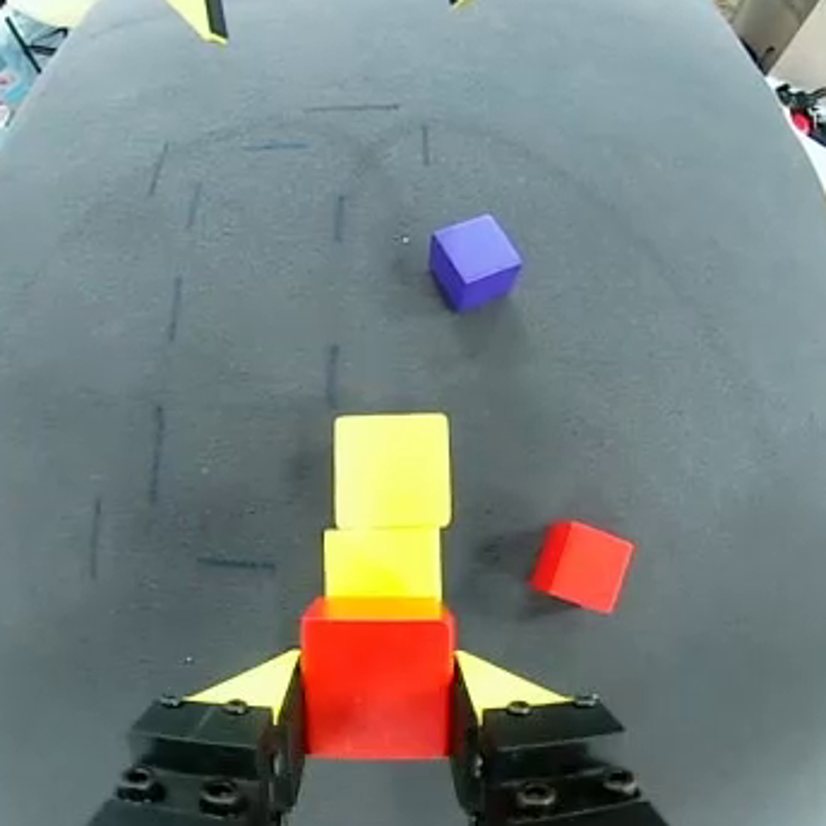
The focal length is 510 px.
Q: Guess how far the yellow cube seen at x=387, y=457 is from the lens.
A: roughly 0.14 metres
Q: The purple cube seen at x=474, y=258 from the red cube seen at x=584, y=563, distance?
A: roughly 0.14 metres
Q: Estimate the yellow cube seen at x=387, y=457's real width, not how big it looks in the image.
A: roughly 0.03 metres
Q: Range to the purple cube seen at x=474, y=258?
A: roughly 0.21 metres
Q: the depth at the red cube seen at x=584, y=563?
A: roughly 0.19 metres
